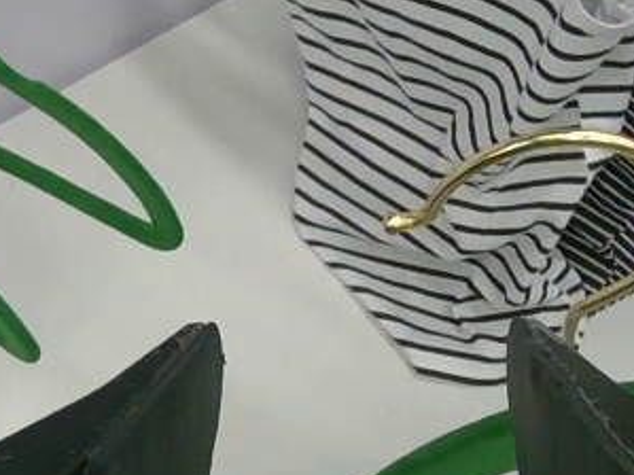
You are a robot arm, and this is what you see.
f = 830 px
<question>How far does the camera sit from the spot at <543, 208>? (Unit: cm)</question>
<answer>57.3 centimeters.</answer>
<question>Please report the distance between the lens and the spot at <427, 26>. (Unit: cm)</question>
<answer>59.3 centimeters.</answer>
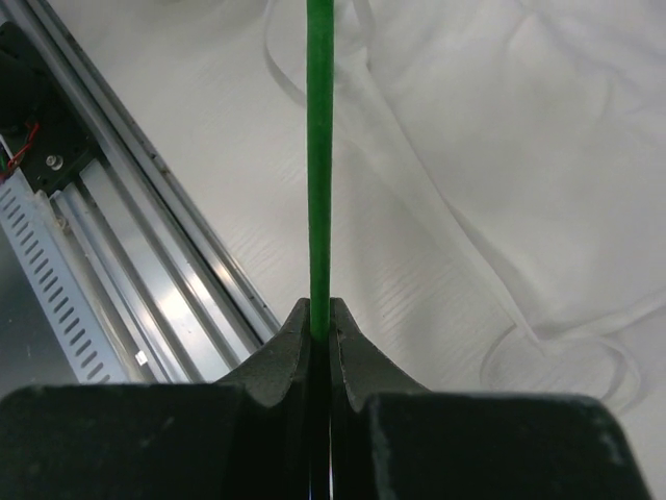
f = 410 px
<question>How far does the camera sit from the spot at <582, 352>? (Unit: cm)</question>
<answer>21.9 centimeters.</answer>
<question>Please report the distance between the lens and the spot at <244, 73>. (Unit: cm)</question>
<answer>32.0 centimeters.</answer>
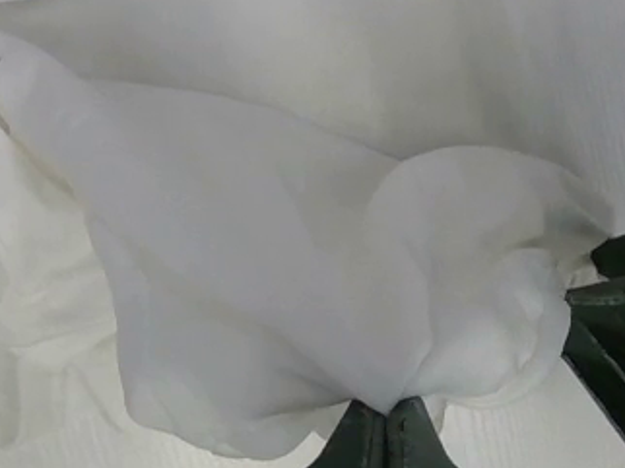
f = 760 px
<question>How far does the camera sit from the spot at <356, 408>? (Unit: cm)</question>
<answer>13.4 centimeters.</answer>
<question>Please report the distance between the lens and the spot at <433, 142>. (Unit: cm)</question>
<answer>31.4 centimeters.</answer>
